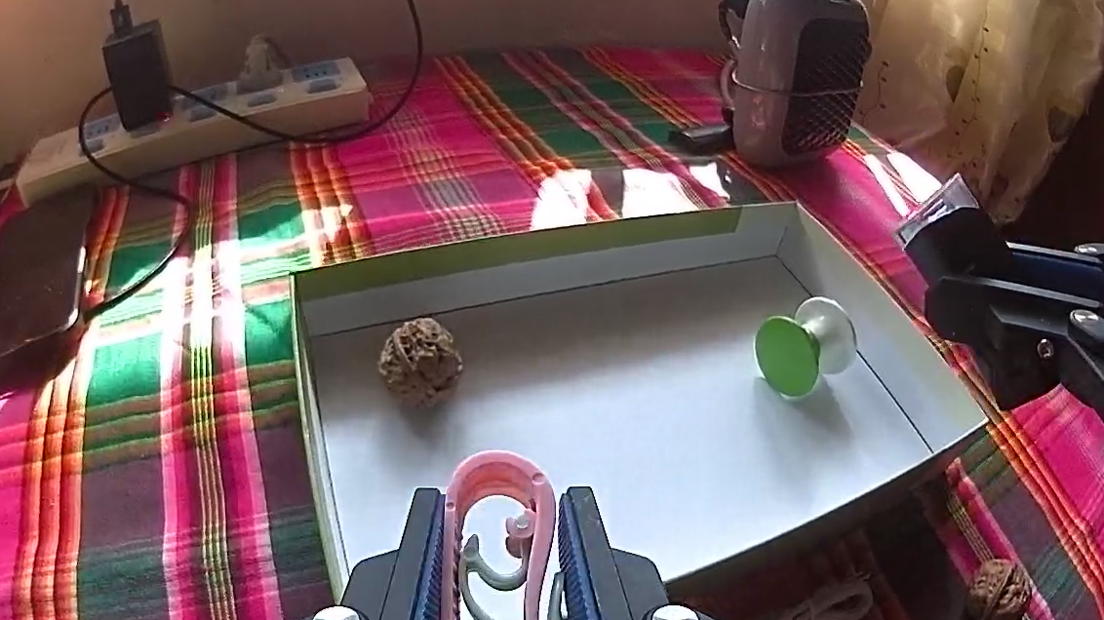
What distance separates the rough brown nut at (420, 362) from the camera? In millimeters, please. It's roughly 198 mm from the lens.
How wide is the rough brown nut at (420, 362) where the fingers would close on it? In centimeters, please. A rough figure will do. Maybe 3 cm.
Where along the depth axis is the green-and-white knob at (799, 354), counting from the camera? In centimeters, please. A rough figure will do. Maybe 21 cm.
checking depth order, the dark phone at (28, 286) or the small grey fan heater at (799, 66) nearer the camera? Going with the dark phone.
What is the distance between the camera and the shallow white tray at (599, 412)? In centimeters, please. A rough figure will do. 22 cm from the camera.
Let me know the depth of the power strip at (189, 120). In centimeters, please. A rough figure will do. Looks like 34 cm.
